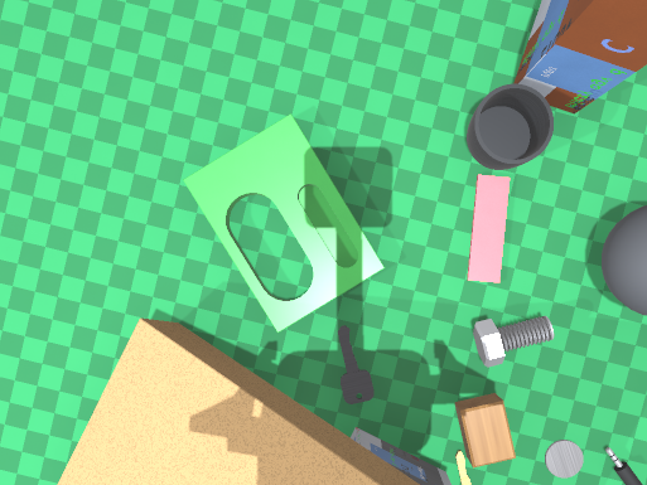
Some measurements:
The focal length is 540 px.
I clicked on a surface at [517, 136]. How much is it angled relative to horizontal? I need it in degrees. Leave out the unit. 0
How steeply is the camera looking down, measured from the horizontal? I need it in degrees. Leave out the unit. 86
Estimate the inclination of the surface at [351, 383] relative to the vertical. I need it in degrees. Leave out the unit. 90
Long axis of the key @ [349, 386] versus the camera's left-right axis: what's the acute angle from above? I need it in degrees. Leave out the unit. 77
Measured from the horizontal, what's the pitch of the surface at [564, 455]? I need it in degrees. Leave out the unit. 0
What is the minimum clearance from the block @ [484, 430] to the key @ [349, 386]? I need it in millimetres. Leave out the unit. 51
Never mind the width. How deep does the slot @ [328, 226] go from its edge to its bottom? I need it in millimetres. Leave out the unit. 6
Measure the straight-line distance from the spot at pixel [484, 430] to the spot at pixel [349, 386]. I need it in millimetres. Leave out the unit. 86
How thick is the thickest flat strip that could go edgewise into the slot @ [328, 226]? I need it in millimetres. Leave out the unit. 15
